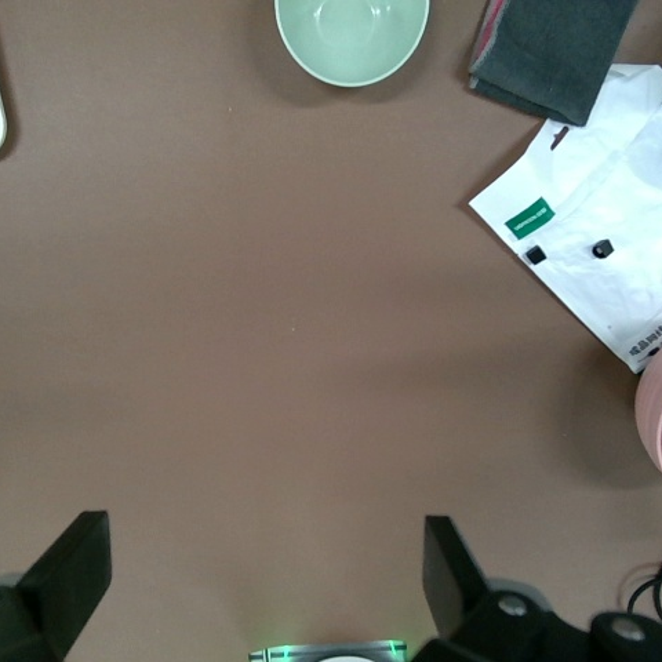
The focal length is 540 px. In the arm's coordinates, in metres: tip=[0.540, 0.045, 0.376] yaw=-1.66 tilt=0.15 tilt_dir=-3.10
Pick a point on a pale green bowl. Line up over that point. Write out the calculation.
Pale green bowl: at (350, 42)
Spot straight below the gripper: (284, 294)
Gap right in the picture ≈ 0.062 m
Gap up in the picture ≈ 0.223 m
Picture right, in the arm's axes = (cos(yaw), sin(yaw)) = (cos(-1.66), sin(-1.66)) = (-0.089, -0.996)
Picture up, in the arm's axes = (-sin(yaw), cos(yaw)) = (0.996, -0.089)
Move = gap right * picture right + gap up * picture up = 0.062 * (-0.089, -0.996) + 0.223 * (0.996, -0.089) = (0.217, -0.082) m
Goal = tip + move = (0.540, 0.045) + (0.217, -0.082) = (0.757, -0.037) m
Distance to move = sqrt(0.217^2 + (-0.082)^2) = 0.232 m
Lined up before the move (within 0.02 m)? 0.232 >= 0.02, so no
